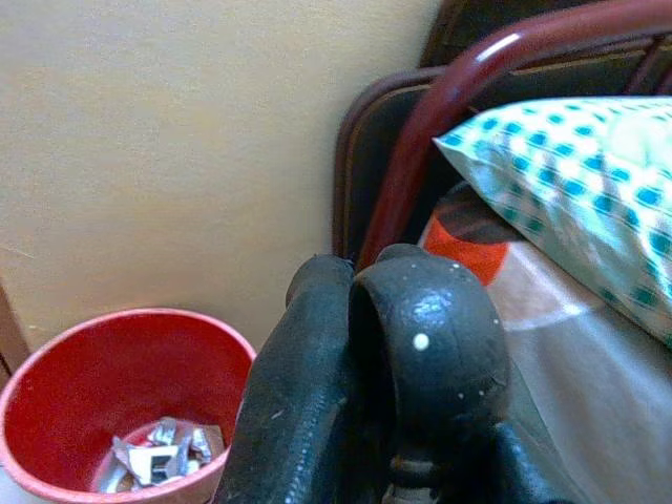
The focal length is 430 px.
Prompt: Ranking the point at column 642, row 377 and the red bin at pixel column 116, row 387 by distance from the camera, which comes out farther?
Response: The red bin at pixel column 116, row 387.

